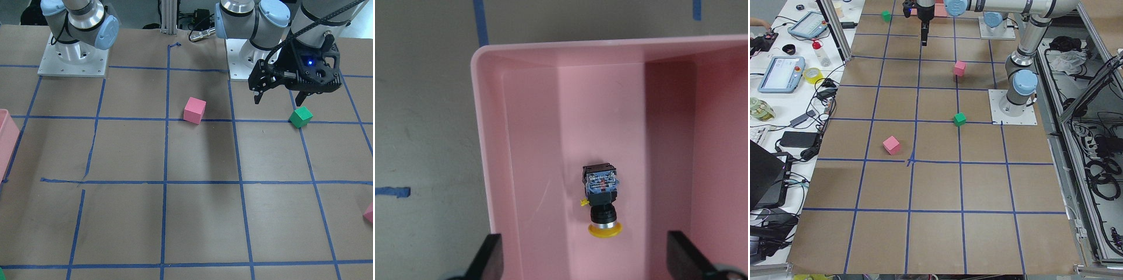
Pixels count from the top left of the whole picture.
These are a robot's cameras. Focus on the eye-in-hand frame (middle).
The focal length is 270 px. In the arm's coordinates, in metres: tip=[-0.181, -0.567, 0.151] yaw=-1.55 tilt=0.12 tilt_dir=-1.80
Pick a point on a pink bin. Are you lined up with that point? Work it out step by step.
Pink bin: at (488, 145)
Going straight down, the gripper lands at: (559, 174)
Error right in the image ≈ -0.062 m
Error up in the image ≈ 0.049 m
Image right, in the arm's axes = (cos(yaw), sin(yaw)) = (cos(-1.55), sin(-1.55)) = (0.021, -1.000)
Image up, in the arm's axes = (-sin(yaw), cos(yaw)) = (1.000, 0.021)
Move = error right · image right + error up · image up = -0.062 · (0.021, -1.000) + 0.049 · (1.000, 0.021) = (0.048, 0.063) m
Goal = tip + move = (-0.181, -0.567) + (0.048, 0.063) = (-0.133, -0.504) m
Distance to move = √(0.048² + 0.063²) = 0.079 m
Lined up (within 0.02 m)? 0.079 ≥ 0.02, so no
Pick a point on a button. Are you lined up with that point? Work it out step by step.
Button: at (602, 202)
Going straight down, the gripper lands at: (559, 174)
Error right in the image ≈ 0.044 m
Error up in the image ≈ -0.026 m
Image right, in the arm's axes = (cos(yaw), sin(yaw)) = (cos(-1.55), sin(-1.55)) = (0.021, -1.000)
Image up, in the arm's axes = (-sin(yaw), cos(yaw)) = (1.000, 0.021)
Move = error right · image right + error up · image up = 0.044 · (0.021, -1.000) + (-0.026) · (1.000, 0.021) = (-0.025, -0.045) m
Goal = tip + move = (-0.181, -0.567) + (-0.025, -0.045) = (-0.206, -0.612) m
Distance to move = √((-0.025)² + (-0.045)²) = 0.051 m
Lined up (within 0.02 m)? 0.051 ≥ 0.02, so no
